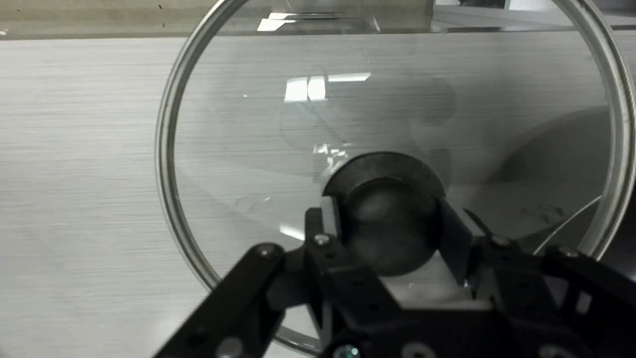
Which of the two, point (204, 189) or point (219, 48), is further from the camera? I'd go with point (204, 189).
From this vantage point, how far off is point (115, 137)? The camera is 295 mm from point (115, 137).
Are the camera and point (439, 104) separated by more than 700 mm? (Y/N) N
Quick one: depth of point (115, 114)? It's roughly 286 mm from the lens.
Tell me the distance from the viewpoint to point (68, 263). Looks like 350 mm.
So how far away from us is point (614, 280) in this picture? The camera is 105 mm from point (614, 280).
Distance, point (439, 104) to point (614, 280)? roughly 206 mm
